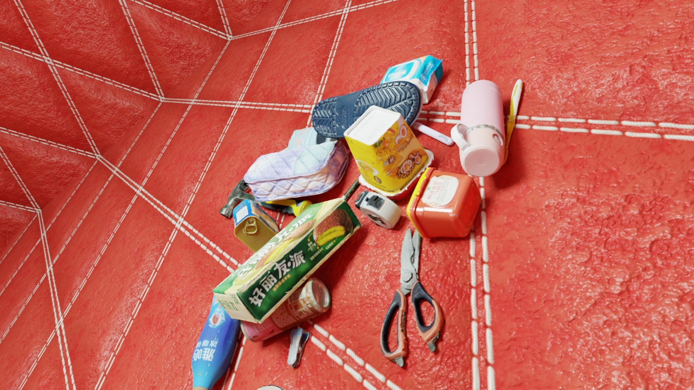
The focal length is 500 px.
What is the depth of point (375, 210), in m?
0.79
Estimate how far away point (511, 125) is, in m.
0.78
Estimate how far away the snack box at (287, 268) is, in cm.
80.6
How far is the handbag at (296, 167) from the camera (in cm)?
101.7
